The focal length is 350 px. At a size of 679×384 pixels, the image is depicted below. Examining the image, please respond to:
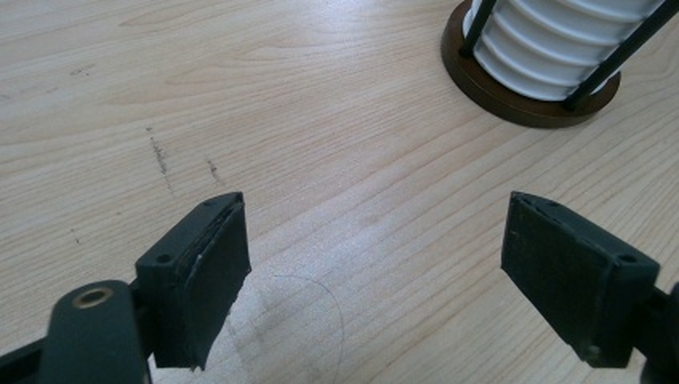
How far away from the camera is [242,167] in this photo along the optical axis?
16.7cm

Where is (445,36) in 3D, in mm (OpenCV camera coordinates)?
(66, -95, 210)

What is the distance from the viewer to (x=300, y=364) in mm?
131

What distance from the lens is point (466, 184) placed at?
0.174 m

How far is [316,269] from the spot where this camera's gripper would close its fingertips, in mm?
49

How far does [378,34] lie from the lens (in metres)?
0.217

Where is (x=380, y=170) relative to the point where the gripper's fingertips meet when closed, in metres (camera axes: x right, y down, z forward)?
(0.010, -0.017, 0.061)

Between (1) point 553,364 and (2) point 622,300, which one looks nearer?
(2) point 622,300

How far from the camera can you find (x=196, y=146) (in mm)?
170

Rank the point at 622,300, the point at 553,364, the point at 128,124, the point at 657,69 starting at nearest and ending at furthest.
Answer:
the point at 622,300, the point at 553,364, the point at 128,124, the point at 657,69

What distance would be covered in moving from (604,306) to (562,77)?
0.150 meters

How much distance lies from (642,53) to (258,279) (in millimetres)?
284

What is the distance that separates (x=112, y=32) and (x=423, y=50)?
0.603 ft

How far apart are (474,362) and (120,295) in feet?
0.422

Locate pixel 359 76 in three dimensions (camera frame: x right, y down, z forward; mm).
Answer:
(12, -67, 200)

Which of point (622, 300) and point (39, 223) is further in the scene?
point (39, 223)

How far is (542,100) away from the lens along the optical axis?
18.8 cm

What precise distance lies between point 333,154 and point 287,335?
8.7 centimetres

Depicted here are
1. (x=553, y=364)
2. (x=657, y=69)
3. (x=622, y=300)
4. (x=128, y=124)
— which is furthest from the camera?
(x=657, y=69)

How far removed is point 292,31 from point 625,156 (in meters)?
0.205

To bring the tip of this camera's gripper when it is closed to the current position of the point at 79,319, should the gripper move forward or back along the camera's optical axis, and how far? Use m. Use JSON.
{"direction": "back", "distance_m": 0.057}

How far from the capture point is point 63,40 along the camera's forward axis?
19.3 centimetres

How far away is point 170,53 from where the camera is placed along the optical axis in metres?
0.195

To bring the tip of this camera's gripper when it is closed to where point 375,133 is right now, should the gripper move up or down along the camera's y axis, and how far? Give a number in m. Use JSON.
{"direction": "up", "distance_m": 0.037}

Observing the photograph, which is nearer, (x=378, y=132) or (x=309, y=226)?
(x=309, y=226)

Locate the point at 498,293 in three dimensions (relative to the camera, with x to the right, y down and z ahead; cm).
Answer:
(7.0, 4.4, 15.0)

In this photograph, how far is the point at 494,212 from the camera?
168mm
